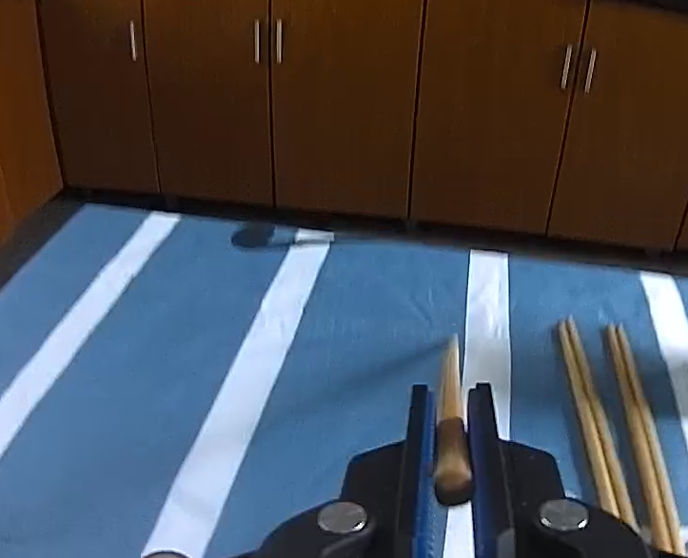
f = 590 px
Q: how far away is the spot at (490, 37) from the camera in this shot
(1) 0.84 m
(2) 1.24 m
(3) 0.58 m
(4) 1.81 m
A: 2
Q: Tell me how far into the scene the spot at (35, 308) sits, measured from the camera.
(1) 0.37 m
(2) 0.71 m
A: 1
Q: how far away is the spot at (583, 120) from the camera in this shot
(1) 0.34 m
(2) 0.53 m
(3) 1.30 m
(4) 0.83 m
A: 3
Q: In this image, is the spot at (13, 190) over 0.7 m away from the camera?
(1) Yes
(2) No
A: 1
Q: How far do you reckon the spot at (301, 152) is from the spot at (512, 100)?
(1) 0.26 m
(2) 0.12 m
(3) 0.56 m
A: 3
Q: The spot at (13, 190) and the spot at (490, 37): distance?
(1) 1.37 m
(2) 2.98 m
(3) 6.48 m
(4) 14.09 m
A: 1
